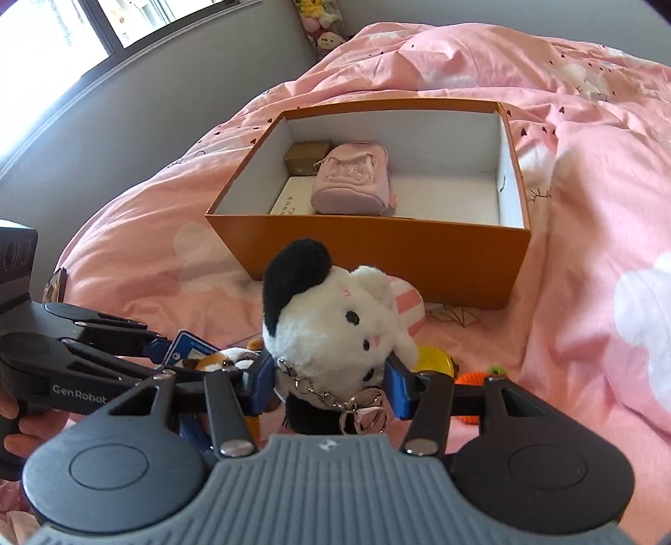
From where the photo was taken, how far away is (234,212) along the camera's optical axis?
1.135 feet

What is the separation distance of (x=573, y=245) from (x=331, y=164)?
296mm

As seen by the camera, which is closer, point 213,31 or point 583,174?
point 583,174

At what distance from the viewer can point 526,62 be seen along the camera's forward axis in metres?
0.435

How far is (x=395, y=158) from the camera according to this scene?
0.427 meters

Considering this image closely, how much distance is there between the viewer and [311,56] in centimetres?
187.3

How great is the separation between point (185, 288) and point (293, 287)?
28.1cm

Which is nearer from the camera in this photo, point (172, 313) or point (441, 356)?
point (441, 356)

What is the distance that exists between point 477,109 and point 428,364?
1.003 feet

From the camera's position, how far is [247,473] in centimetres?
4.8

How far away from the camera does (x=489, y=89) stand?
46.7cm

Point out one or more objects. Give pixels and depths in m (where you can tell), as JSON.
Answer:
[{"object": "orange crochet fruit", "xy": [478, 377]}, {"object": "pink mini backpack", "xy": [352, 176], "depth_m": 0.371}, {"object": "gold box", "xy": [306, 162], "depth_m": 0.423}, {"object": "open orange box", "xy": [378, 260]}, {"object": "white case", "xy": [294, 201], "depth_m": 0.418}, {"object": "white plush", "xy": [336, 319], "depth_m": 0.121}]

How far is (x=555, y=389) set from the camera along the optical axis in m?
0.203

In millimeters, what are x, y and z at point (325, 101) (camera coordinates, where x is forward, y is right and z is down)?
(583, -16, -382)

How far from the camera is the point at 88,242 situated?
33.2cm

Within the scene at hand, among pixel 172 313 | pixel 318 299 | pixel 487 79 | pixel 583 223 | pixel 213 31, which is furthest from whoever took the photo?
pixel 213 31

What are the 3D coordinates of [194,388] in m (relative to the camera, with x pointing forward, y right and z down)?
(0.082, -0.041, 0.031)

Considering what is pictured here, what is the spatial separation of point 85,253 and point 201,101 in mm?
1454
